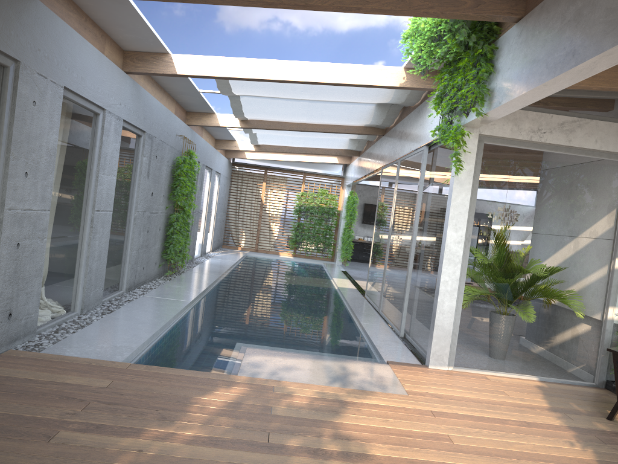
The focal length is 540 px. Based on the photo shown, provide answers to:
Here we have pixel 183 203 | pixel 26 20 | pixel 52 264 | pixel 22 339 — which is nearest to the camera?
pixel 26 20

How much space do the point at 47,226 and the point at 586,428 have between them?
529 cm

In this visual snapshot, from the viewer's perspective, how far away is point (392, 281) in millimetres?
8618

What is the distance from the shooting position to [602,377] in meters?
6.07

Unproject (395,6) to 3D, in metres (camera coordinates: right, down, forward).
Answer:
(0.73, -1.89, 4.51)

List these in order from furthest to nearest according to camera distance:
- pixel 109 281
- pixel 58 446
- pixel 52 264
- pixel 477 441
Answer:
pixel 109 281 > pixel 52 264 > pixel 477 441 > pixel 58 446

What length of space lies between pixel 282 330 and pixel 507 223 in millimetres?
3247

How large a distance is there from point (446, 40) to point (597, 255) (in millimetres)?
2979

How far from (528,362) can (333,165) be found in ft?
45.7

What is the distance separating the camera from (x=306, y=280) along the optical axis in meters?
13.3

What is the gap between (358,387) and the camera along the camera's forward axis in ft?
16.3

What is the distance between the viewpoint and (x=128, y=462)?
304cm

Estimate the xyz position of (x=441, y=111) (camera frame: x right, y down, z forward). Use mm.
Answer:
(1462, -1329, 5905)

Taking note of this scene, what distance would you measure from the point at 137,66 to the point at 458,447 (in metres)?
5.93

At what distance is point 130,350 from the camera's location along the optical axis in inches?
207

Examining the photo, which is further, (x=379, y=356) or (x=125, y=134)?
(x=125, y=134)

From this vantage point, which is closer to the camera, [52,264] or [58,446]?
[58,446]

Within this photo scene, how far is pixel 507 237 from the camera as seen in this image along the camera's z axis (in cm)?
602

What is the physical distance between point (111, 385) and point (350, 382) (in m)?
2.15

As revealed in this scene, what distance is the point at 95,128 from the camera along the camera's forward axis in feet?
20.7

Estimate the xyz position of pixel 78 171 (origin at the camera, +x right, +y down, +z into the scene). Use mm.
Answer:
(-2578, -679, 5993)

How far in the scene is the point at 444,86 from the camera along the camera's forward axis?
632cm

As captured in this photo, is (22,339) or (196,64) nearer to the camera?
(22,339)
